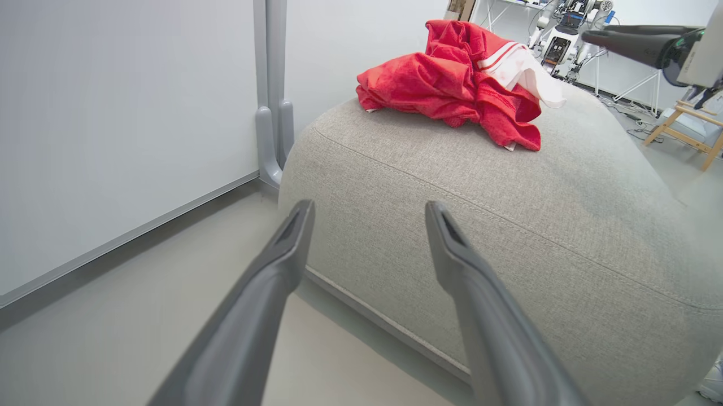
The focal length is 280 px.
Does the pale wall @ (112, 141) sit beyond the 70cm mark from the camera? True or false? false
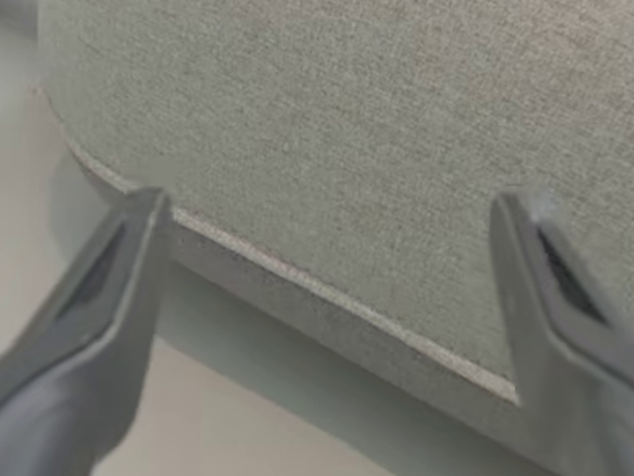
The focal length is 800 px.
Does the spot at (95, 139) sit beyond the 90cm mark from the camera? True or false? false
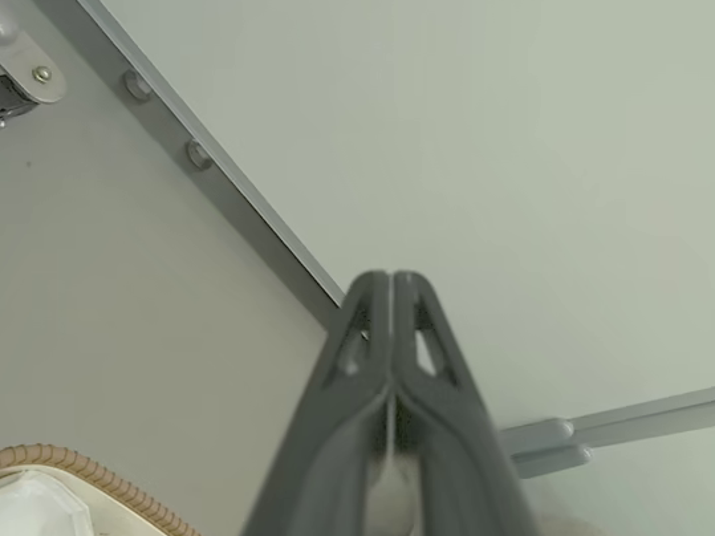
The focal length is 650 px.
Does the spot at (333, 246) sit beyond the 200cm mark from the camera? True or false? false
